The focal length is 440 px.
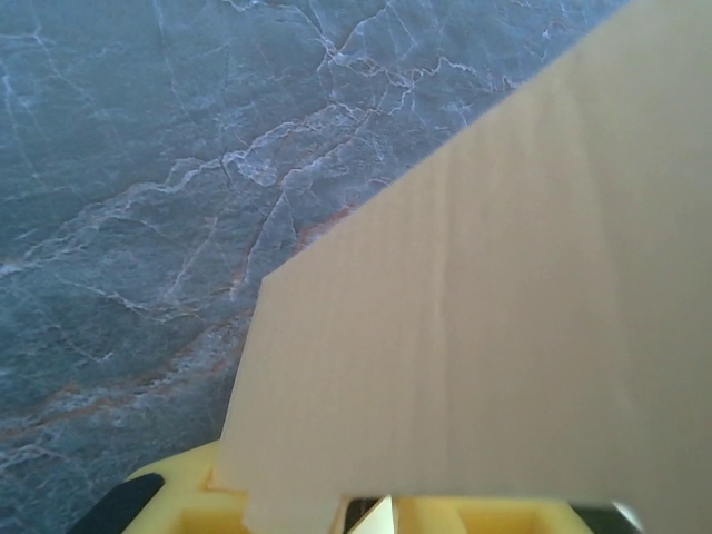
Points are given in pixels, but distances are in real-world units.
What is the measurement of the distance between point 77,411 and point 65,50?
7.4 cm

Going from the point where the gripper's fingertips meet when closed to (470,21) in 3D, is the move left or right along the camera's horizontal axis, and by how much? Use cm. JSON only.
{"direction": "right", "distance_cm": 4.5}

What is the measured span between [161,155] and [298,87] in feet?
0.144

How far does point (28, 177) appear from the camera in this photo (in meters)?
0.084

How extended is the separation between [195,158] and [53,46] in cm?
3.5

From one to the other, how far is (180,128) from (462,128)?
0.097m

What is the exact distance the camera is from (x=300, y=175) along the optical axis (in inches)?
4.57

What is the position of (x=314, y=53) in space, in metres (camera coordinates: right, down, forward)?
(-0.010, -0.062, 0.125)

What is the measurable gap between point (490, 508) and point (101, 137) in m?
0.099

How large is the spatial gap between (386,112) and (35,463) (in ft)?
0.402

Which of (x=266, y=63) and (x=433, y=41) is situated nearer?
(x=266, y=63)

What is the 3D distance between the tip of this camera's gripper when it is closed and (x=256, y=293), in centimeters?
3.9

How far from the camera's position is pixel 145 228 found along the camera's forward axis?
9.3 centimetres

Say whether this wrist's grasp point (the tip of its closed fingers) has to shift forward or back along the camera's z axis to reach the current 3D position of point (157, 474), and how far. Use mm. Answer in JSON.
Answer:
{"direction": "back", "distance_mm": 29}

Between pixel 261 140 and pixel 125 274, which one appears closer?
pixel 125 274

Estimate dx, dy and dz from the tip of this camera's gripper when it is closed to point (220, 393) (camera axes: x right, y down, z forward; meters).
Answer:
(-0.030, -0.007, 0.003)

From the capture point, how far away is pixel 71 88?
90 mm

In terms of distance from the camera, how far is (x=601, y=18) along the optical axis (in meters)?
0.231

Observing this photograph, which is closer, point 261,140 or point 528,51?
point 261,140

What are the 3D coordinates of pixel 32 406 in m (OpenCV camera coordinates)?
(-0.057, 0.025, 0.078)

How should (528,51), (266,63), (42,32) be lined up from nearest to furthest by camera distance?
(42,32), (266,63), (528,51)

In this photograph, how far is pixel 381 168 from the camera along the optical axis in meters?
0.132

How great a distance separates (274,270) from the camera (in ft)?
0.330

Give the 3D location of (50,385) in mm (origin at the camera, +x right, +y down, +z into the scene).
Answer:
(-56, 22, 80)

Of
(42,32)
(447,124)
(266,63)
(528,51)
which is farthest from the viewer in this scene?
(528,51)

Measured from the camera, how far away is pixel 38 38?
89 mm

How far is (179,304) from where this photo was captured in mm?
95
